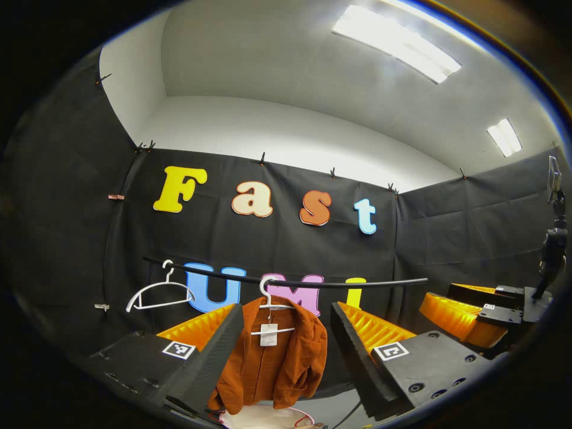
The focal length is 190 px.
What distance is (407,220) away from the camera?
106.0cm

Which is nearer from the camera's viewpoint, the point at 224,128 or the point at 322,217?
the point at 322,217

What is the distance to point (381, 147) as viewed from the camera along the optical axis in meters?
1.966

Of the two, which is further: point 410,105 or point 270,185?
point 410,105

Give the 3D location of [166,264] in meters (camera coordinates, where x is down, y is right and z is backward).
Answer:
(0.198, -0.419, -0.552)

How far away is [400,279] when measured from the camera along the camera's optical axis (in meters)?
1.020

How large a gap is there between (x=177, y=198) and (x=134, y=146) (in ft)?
2.099

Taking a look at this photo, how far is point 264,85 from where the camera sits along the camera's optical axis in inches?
70.13

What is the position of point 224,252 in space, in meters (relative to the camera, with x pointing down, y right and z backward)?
(0.227, -0.319, -0.940)

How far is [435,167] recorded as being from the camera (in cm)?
206.4

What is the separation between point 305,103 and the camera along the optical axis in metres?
1.984

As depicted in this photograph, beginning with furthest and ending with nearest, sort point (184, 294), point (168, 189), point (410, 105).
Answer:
point (410, 105)
point (168, 189)
point (184, 294)

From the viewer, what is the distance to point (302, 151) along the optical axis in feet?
5.816

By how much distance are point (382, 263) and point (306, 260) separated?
52.7 centimetres

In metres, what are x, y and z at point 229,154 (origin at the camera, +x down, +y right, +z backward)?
(-0.451, -0.377, -1.168)

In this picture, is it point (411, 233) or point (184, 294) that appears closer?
point (184, 294)

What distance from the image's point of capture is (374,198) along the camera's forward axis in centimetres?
125.0

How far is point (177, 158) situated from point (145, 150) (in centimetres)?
33.7

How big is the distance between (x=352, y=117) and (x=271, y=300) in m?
2.439

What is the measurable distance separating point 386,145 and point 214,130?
6.568 feet

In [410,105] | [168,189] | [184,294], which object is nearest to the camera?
[184,294]

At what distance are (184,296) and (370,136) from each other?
99.73 inches

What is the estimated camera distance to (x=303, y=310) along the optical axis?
476 mm
